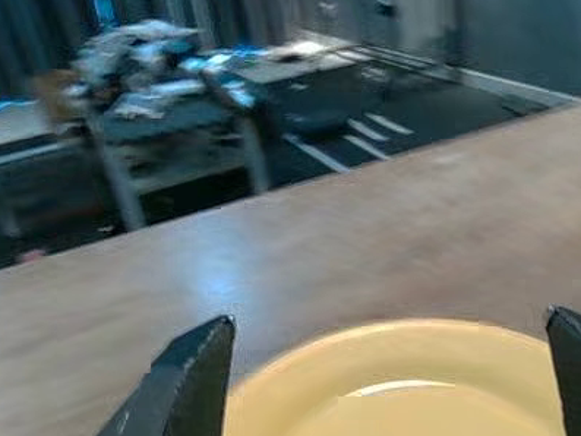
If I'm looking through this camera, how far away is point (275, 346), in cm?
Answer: 36.0 cm or so.
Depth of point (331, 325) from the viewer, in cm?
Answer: Close to 36.9 cm.
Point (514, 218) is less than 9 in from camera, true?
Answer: Nope.
